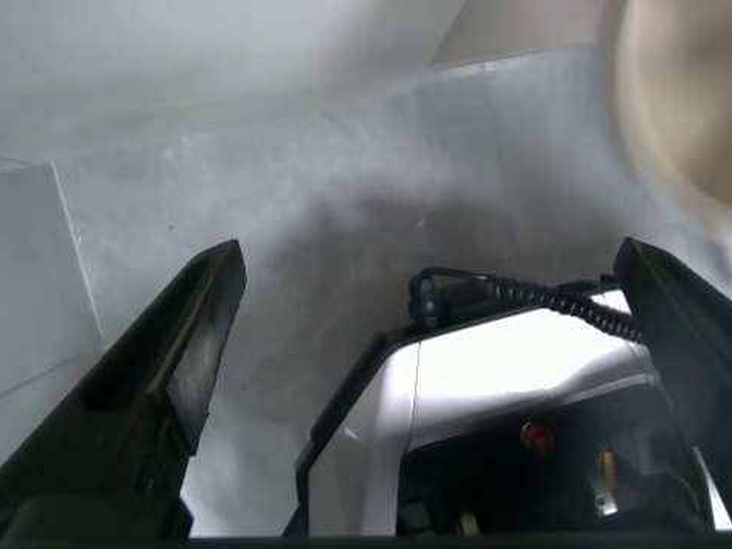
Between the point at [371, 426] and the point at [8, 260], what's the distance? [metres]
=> Roughly 0.393 meters.
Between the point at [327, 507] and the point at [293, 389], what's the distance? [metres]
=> Roughly 0.234 meters.
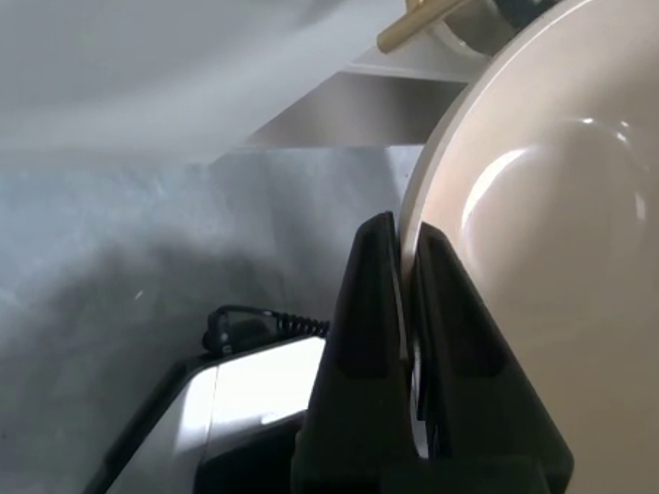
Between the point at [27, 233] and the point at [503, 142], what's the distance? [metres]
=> Roughly 0.631 meters.
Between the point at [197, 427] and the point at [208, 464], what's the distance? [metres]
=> Roughly 0.042 meters.
